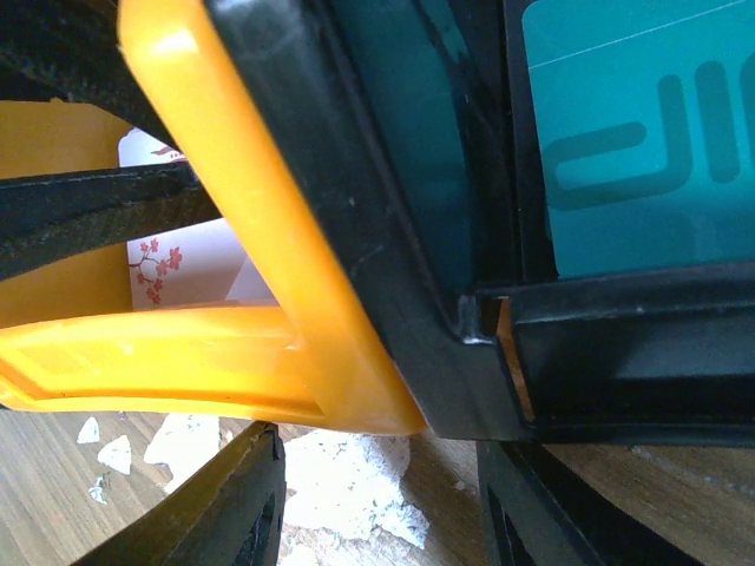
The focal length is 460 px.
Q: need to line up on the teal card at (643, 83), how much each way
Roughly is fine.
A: Right by 5 cm; up by 7 cm.
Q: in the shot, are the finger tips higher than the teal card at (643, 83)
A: No.
